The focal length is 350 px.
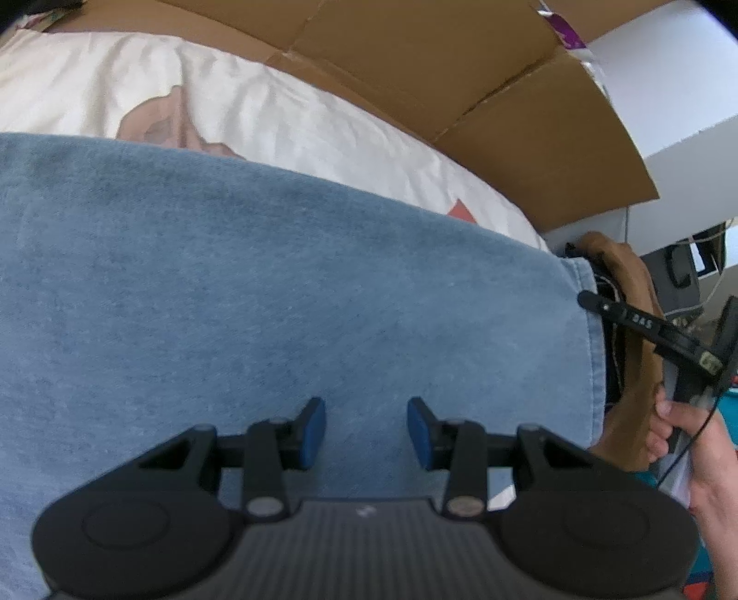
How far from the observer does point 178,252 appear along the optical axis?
0.126 m

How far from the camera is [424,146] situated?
282 millimetres

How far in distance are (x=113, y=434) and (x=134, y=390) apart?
0.020m

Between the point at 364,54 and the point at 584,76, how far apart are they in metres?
0.195

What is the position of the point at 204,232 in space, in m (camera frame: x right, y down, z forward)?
(-0.069, -0.040, 0.132)

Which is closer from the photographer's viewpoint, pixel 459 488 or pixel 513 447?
pixel 459 488

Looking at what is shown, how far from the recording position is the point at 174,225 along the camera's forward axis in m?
0.126

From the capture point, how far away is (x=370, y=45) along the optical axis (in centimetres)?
23.3

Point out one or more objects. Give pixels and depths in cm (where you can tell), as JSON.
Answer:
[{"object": "light blue denim garment", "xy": [286, 286]}, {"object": "cream sheet", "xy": [286, 115], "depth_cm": 20.3}]

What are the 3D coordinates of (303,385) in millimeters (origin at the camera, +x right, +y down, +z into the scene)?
(-27, 26, 146)

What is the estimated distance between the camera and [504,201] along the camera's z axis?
1.056ft

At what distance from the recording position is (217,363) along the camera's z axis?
0.421 feet

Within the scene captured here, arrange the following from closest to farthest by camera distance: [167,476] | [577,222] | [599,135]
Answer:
[167,476] < [599,135] < [577,222]

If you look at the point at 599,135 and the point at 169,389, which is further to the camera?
the point at 599,135

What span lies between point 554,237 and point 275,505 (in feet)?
1.432

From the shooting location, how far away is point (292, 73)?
249 millimetres

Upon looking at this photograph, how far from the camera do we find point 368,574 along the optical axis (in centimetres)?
4.3

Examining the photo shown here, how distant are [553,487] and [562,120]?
1.031ft
